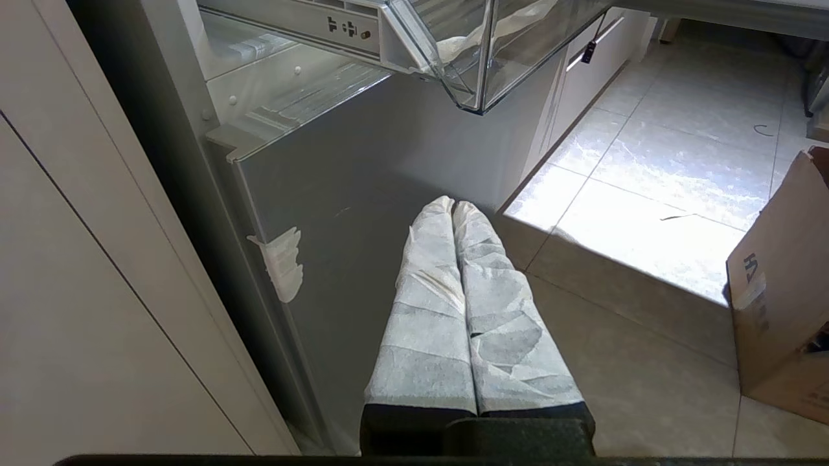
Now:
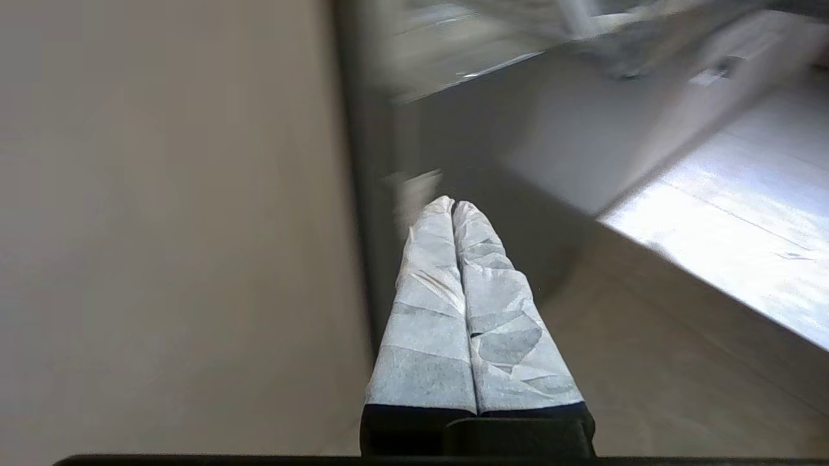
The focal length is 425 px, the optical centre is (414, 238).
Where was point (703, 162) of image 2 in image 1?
[582, 140]
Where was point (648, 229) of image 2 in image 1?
[547, 215]
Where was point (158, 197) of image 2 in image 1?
out of view
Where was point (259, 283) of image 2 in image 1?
[95, 405]
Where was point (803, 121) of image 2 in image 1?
[658, 91]
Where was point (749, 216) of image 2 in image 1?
[631, 186]
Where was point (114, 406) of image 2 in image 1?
out of view
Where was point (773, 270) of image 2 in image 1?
[658, 233]
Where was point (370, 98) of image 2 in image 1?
[189, 160]
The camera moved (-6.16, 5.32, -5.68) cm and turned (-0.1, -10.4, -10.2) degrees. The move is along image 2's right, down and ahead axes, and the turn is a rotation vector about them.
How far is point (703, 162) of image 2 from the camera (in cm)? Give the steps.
Match in image 1: (582, 140)
Lens distortion: small
With the camera's turn undone = (582, 140) rotated by (0.1, 10.4, 10.2) degrees = (696, 171)
Disparity in y = 171 − 162 = 9 px, too small to triangulate
Estimated depth ≈ 172.1 cm
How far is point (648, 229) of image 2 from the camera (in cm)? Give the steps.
Match in image 1: (547, 215)
Lens distortion: small
With the camera's turn undone = (547, 215) rotated by (0.1, 10.4, 10.2) degrees = (640, 245)
Disparity in y = 245 − 229 = 16 px
Pixels from centre = 245 − 238 = 7 px
Depth = (focal length × move down − pixels from centre × move ahead) / disparity = (425 × 5.32 − 7 × (-5.68)) / 16 = (2261 − (-39.76)) / 16 = 2300.76 / 16 = 143.8 cm
